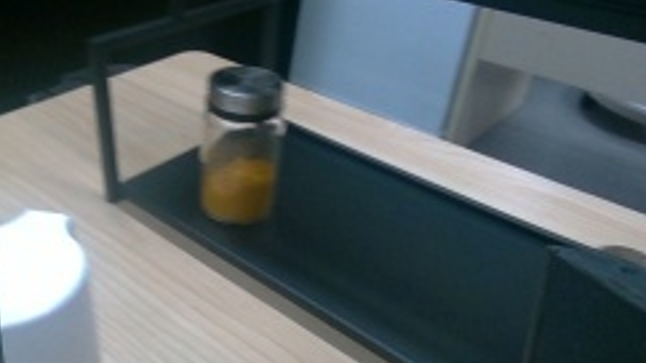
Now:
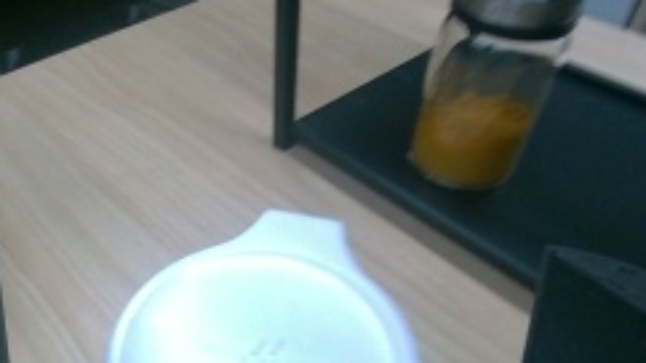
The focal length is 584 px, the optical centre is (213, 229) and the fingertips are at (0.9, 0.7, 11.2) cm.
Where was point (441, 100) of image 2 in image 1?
[211, 162]
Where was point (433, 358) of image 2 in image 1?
[200, 334]
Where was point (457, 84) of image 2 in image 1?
[219, 151]
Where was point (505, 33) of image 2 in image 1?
[238, 118]
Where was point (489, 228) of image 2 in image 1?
[244, 248]
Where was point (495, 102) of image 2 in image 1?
[244, 163]
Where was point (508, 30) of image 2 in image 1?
[240, 116]
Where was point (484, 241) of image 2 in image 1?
[242, 257]
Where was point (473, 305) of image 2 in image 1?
[232, 300]
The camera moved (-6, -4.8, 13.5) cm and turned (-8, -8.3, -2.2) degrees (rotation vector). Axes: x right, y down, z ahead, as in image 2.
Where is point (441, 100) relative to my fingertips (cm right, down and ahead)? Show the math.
Same point in image 1: (211, 162)
Lens distortion: small
Without the rotation = (211, 162) rotated by (8, 8.3, 2.2) degrees = (302, 78)
Parallax in x = 302 - 441 = -139 px
Pixels from centre = 302 - 213 = 89 px
Depth = (focal length * move right - pixels from centre * move ahead) / parallax = (584 * (-6) - 89 * 13.5) / (-139) = (-3504 - 1201.5) / (-139) = -4705.5 / (-139) = 33.9 cm
Right of the camera ~ 13.3 cm
Down from the camera ~ -7.6 cm
From the fingertips = (right, down, depth) - fingertips = (13.3, -7.6, 33.9) - (0.9, 0.7, 11.2) = (12.4, -8.3, 22.7) cm
Between the fingers? no
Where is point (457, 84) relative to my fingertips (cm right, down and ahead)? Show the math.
Same point in image 1: (219, 151)
Lens distortion: small
Without the rotation = (219, 151) rotated by (8, 8.3, 2.2) degrees = (311, 66)
Parallax in x = 311 - 457 = -146 px
Pixels from centre = 311 - 213 = 98 px
Depth = (focal length * move right - pixels from centre * move ahead) / parallax = (584 * (-6) - 98 * 13.5) / (-146) = (-3504 - 1323) / (-146) = -4827 / (-146) = 33.1 cm
Right of the camera ~ 13.9 cm
Down from the camera ~ -8.3 cm
From the fingertips = (right, down, depth) - fingertips = (13.9, -8.3, 33.1) - (0.9, 0.7, 11.2) = (13.0, -9.0, 21.9) cm
Between the fingers? no
